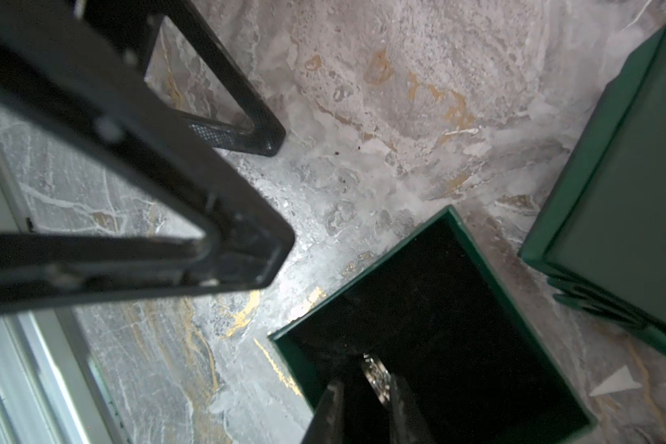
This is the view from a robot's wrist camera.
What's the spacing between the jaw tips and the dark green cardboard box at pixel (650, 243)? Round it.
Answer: ~0.10 m
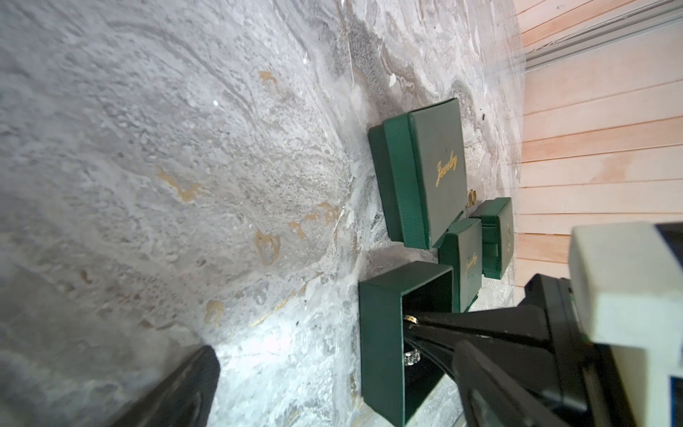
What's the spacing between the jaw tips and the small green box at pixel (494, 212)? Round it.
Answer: ~0.30 m
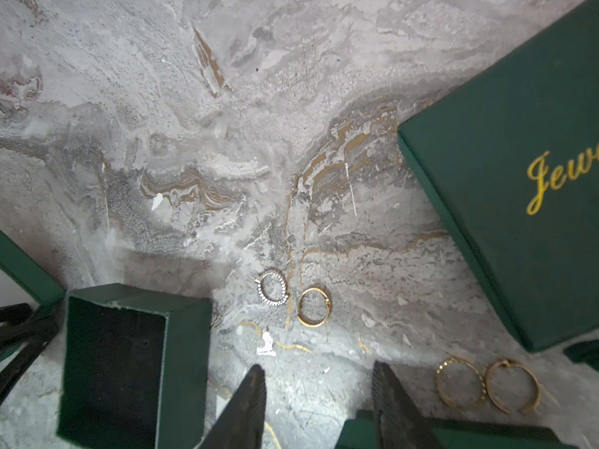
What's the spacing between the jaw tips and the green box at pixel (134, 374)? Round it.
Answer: ~0.14 m
